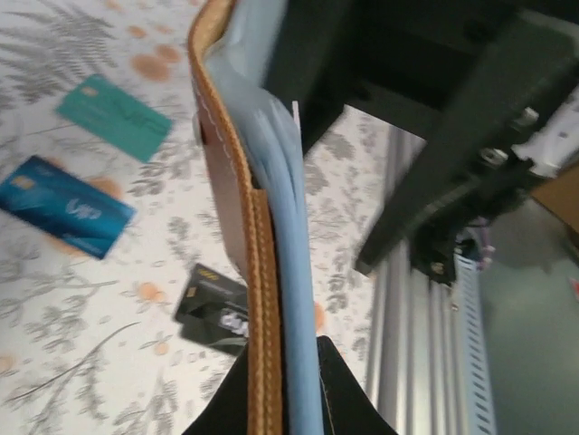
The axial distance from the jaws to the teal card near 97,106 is 11.1 in.
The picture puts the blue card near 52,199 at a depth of 11.0 in.
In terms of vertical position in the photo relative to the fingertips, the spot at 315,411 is further down.
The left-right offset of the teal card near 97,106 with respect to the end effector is 6.8 in left.
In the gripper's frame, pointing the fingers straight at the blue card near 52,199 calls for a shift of 6.8 in left and 1.4 in down.
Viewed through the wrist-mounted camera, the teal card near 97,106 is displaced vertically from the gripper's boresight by 0.5 in up.
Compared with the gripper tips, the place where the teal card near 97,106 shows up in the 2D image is higher.
